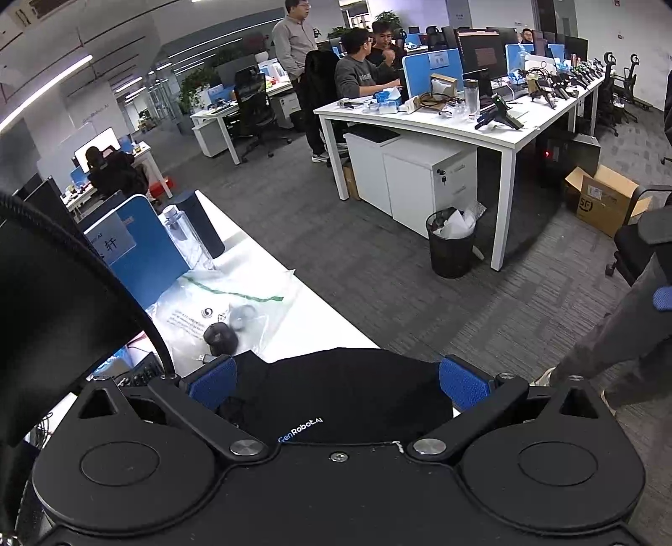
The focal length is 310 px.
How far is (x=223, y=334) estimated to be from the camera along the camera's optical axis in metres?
0.590

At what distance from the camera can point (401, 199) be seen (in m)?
1.711

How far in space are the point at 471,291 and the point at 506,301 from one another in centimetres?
18.3

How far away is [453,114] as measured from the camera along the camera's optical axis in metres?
1.243

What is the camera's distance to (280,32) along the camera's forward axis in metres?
1.925

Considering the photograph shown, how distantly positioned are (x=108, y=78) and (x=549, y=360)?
21.901 ft

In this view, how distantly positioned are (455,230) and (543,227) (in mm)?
775

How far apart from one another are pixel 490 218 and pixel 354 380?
1.657 meters

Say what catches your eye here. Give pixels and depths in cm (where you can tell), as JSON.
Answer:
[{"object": "clear plastic bag", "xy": [227, 303]}, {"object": "blue divider", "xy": [139, 252], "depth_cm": 61.5}, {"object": "white table", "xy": [303, 319], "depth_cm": 60.4}, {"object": "bin", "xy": [452, 244], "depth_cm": 137.8}, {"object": "garment", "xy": [336, 391], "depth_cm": 46.8}, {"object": "dark cylinder", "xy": [206, 227], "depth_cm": 77.5}]

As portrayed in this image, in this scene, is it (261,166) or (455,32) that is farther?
(261,166)

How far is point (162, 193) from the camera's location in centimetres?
327.4

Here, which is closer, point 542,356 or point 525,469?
point 525,469

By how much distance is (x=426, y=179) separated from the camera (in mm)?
1423

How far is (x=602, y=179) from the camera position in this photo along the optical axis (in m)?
1.348

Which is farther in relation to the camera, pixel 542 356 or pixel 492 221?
pixel 492 221

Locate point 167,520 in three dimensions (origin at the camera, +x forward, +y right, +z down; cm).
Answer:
(3.4, -2.9, 3.9)

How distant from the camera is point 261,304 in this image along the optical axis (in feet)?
2.123

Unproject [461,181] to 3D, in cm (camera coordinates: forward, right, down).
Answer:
(148.3, 61.8, -51.6)
